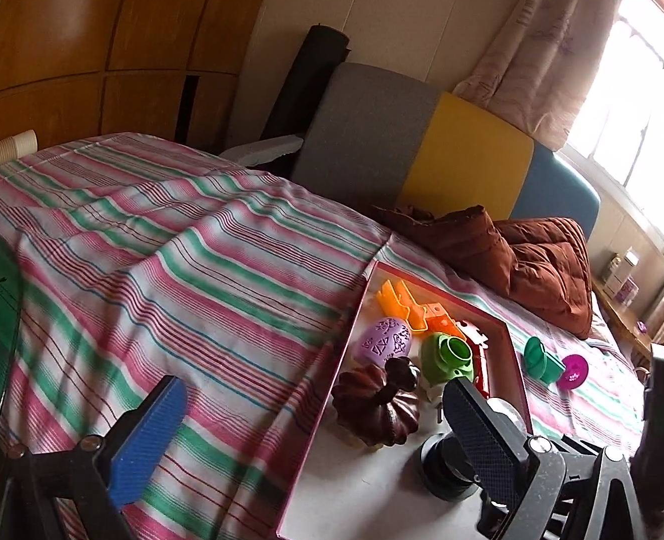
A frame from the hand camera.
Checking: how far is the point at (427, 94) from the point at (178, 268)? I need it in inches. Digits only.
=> 39.3
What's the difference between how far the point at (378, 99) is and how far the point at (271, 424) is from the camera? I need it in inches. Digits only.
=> 29.6
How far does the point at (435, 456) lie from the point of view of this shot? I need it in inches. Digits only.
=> 6.8
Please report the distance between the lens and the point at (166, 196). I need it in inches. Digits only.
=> 15.3
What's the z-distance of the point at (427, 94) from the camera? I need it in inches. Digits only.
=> 35.6
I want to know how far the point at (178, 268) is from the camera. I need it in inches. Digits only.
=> 11.2
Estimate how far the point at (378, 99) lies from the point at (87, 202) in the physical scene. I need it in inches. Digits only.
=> 36.9
